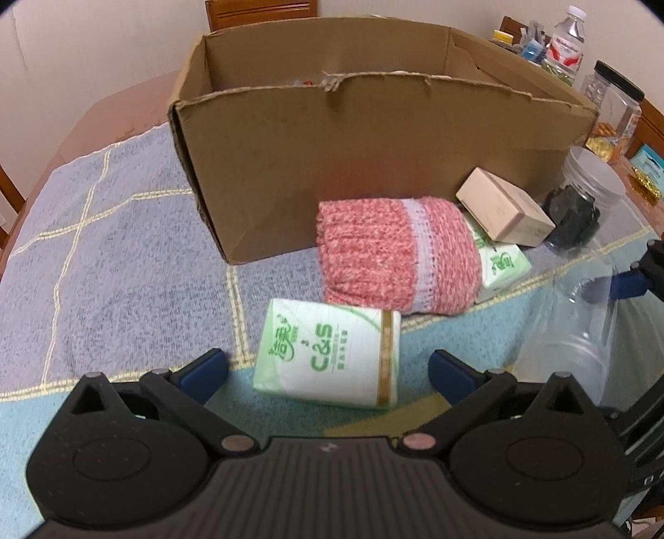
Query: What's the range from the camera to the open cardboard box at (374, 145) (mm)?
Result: 134 mm.
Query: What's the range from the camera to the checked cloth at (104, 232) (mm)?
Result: 200 mm.
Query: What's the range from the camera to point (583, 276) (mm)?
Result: 182 mm.
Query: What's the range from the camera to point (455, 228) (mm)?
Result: 152 mm.
